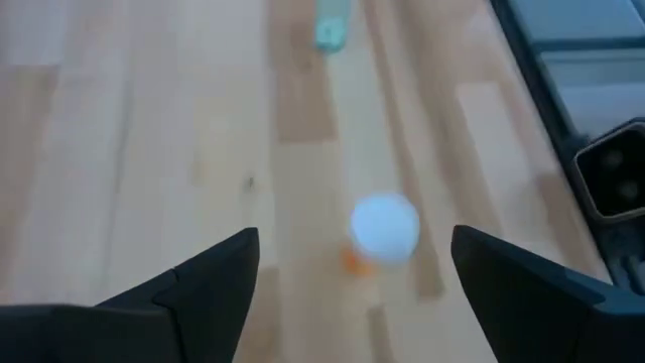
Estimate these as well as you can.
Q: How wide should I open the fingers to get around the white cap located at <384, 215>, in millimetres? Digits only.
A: 25
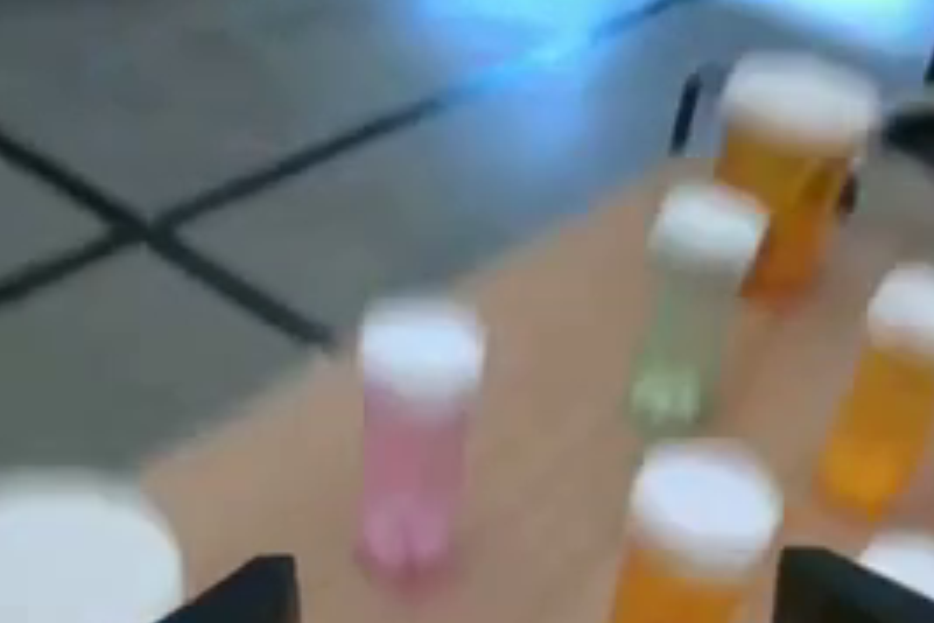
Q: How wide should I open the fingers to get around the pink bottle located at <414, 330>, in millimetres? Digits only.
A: 21
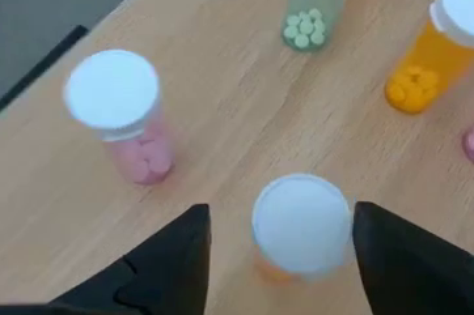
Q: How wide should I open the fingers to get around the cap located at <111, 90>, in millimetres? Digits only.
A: 25
